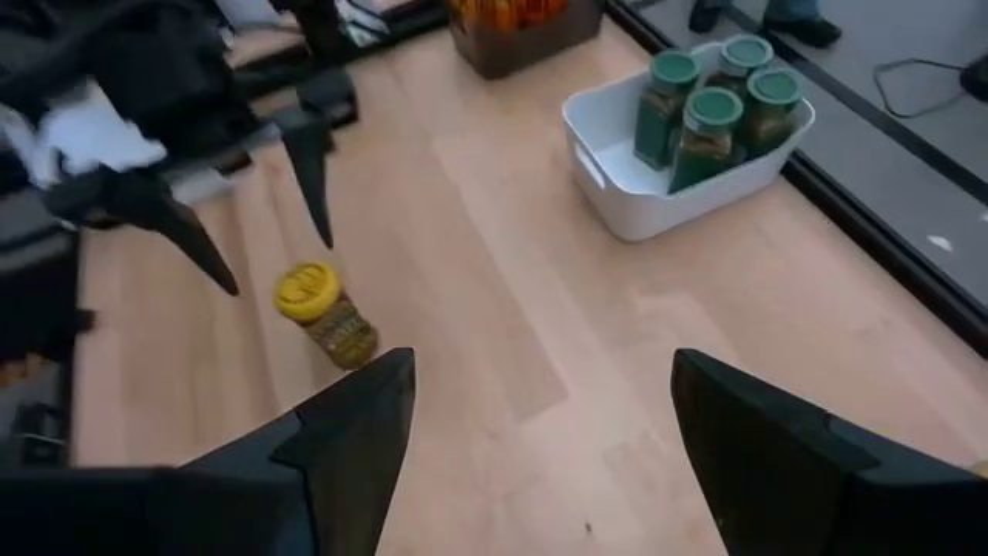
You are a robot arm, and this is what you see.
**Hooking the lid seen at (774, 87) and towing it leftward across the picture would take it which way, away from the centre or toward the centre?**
toward the centre

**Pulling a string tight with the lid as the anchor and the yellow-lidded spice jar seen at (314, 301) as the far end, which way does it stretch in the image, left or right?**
left

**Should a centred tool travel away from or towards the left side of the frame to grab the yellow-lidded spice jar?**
towards

